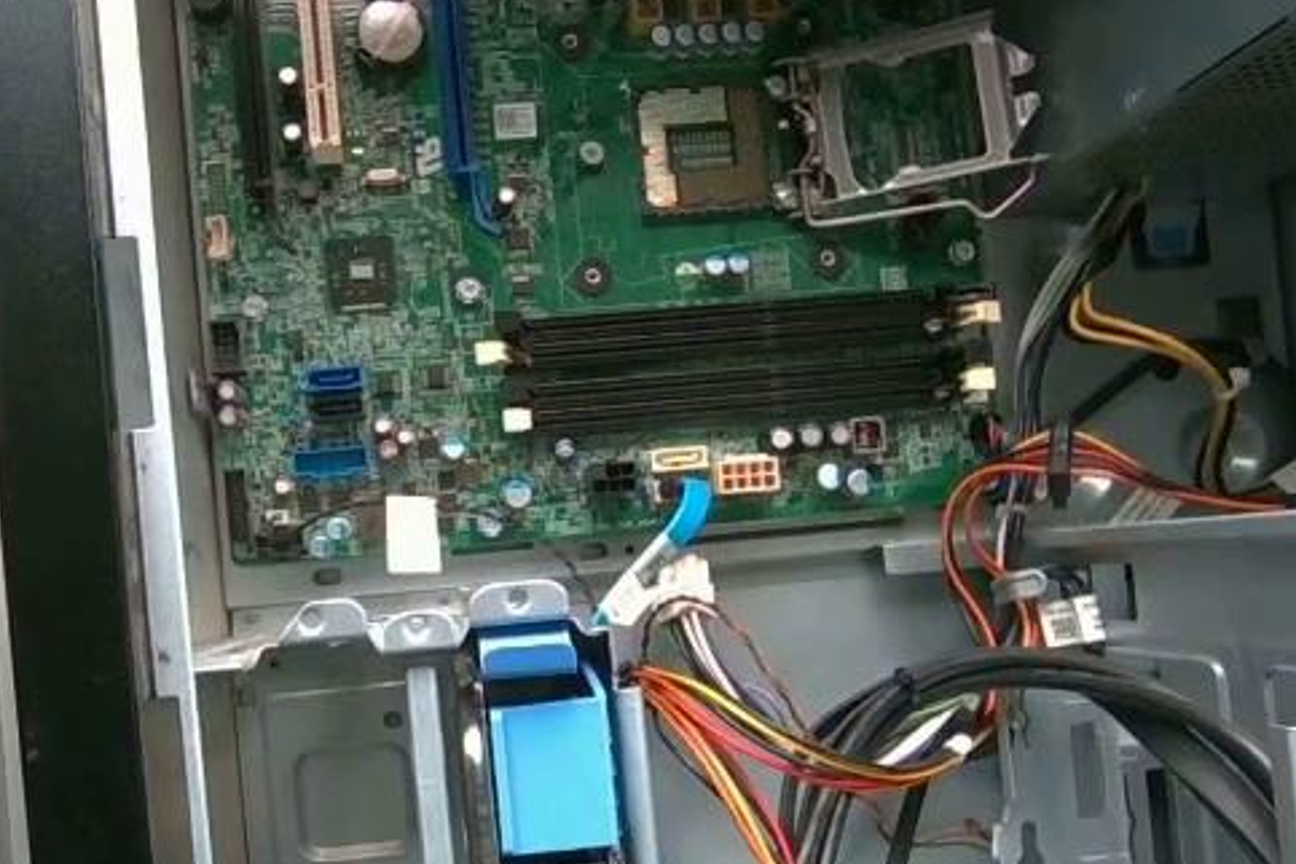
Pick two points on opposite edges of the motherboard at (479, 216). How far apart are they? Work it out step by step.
Physical span ≈ 24.2 cm
Edge pixels: (198, 231), (981, 190)
Apparent span = √((981 - 198)² + (231 - 190)²) = 784 px
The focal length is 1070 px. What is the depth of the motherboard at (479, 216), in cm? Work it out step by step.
Distance from the camera = focal length × physical span / apparent span = 1070 × 24.2 / 784 = 33.0 cm
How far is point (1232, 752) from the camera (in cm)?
23.1
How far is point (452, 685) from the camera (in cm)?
19.3
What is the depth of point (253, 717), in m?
0.339
